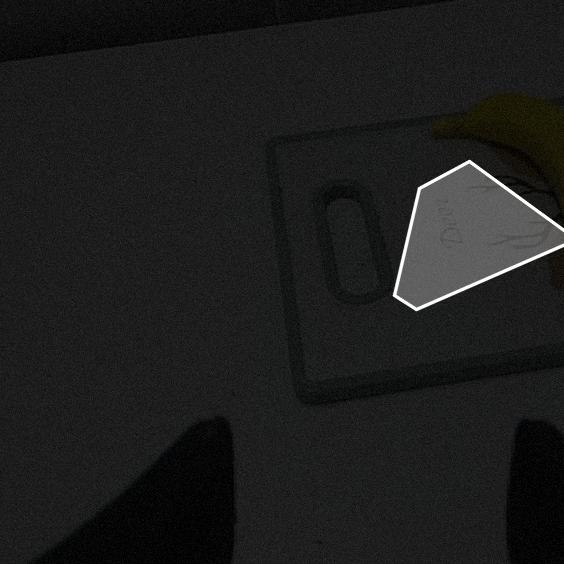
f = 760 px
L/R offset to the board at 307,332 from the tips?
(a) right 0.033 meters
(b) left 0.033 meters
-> b
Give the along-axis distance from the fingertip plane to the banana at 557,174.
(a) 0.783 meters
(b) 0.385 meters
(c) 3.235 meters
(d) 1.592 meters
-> b
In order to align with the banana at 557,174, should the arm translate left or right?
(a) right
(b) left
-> a
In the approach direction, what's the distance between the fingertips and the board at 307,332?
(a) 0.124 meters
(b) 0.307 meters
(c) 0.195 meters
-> b
